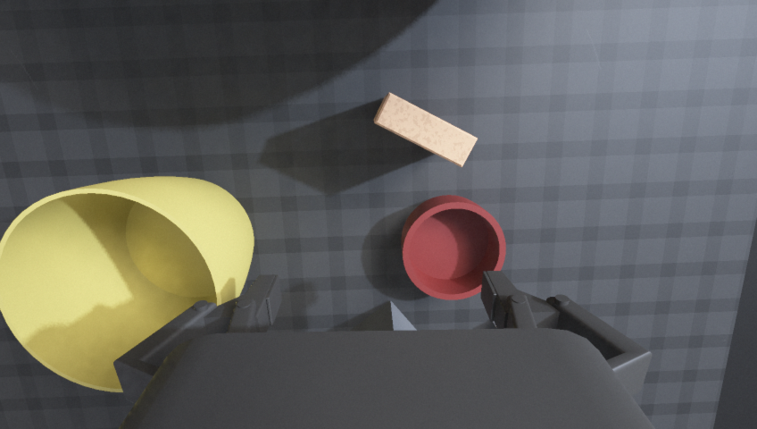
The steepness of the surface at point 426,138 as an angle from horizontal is 0°.
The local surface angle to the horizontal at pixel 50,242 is 86°.
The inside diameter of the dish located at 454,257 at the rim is 5.1 cm.
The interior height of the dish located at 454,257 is 2.0 cm.
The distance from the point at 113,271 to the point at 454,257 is 19.7 cm.
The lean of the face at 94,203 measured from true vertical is 6°.
